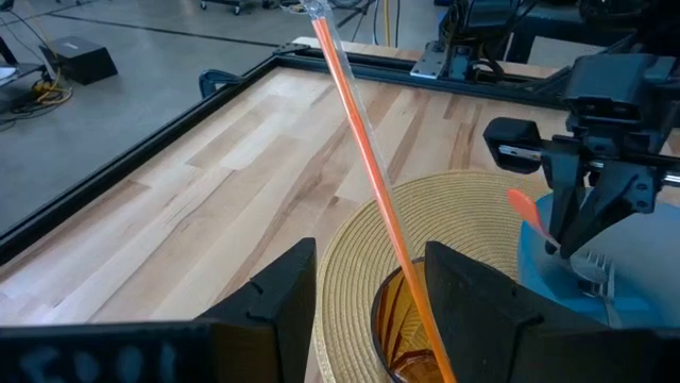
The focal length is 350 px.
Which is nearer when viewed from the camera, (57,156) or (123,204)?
(123,204)

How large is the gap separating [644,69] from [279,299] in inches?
11.42

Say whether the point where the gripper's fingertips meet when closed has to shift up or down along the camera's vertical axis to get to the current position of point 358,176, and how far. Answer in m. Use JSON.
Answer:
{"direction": "up", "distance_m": 0.046}

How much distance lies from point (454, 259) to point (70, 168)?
2852 mm

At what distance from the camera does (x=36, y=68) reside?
10.605 feet

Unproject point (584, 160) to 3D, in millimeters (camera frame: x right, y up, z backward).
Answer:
(190, 27, -268)

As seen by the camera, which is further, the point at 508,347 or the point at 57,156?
the point at 57,156

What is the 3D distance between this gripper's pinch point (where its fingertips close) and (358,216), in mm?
332

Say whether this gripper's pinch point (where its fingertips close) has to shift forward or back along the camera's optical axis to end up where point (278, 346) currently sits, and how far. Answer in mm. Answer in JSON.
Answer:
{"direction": "back", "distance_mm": 46}

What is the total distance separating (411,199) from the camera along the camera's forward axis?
461 millimetres

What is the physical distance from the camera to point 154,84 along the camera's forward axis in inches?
127.26

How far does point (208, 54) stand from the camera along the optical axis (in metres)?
3.83

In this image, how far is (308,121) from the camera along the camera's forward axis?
2.041 ft

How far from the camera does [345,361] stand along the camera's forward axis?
306 mm

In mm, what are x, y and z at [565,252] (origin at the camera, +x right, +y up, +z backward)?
(184, -48, -281)

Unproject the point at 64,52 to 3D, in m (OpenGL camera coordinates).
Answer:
(-2.636, 1.339, -3.218)

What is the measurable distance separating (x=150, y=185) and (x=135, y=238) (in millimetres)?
100

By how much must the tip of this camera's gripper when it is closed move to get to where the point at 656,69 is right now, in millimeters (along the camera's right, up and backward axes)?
(200, 103, -119)

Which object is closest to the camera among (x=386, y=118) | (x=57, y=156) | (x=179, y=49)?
(x=386, y=118)

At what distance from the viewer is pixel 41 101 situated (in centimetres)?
293.4

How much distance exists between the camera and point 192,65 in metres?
3.61

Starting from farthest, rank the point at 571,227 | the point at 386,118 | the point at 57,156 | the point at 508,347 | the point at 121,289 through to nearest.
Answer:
the point at 57,156 > the point at 386,118 > the point at 121,289 > the point at 571,227 > the point at 508,347

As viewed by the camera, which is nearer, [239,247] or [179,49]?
[239,247]

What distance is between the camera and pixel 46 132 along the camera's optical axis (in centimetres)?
257.7

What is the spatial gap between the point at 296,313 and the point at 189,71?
3932 mm

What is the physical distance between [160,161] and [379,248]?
1.179 feet

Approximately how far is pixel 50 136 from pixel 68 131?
0.12 m
